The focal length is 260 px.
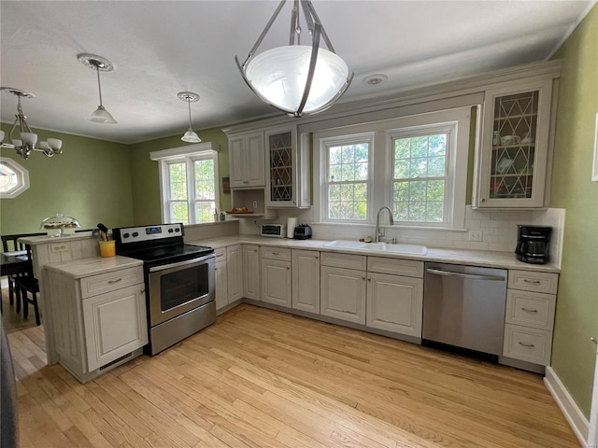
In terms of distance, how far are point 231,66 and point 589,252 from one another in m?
2.96

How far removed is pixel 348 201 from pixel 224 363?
226 cm

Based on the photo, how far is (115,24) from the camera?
1809mm

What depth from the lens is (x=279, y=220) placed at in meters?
3.83

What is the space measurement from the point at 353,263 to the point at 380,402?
121cm

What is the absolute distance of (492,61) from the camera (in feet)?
7.58

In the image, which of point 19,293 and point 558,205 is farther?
point 19,293

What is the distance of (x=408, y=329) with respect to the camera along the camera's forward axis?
2.50m

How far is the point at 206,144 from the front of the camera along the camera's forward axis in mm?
4242

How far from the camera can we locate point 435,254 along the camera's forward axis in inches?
97.6

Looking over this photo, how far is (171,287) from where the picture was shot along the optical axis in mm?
2484

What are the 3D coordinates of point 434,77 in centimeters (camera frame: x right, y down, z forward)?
(133, -145, 260)

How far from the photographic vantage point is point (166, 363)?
226 cm

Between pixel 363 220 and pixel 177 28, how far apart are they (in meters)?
2.56

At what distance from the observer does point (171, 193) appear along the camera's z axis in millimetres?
5148

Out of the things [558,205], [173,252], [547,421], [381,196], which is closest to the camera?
[547,421]

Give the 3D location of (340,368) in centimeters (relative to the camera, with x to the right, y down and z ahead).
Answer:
(35, 120, 219)

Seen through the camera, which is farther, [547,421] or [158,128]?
[158,128]

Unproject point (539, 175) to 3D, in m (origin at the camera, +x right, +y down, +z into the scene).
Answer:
(1.95, -0.39, 2.14)

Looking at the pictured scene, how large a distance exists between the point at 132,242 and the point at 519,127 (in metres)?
3.65

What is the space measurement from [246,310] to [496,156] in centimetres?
309

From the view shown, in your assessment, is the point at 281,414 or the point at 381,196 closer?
the point at 281,414

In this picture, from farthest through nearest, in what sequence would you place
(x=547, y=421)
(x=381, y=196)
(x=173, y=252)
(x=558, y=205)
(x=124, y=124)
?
(x=124, y=124)
(x=381, y=196)
(x=173, y=252)
(x=558, y=205)
(x=547, y=421)
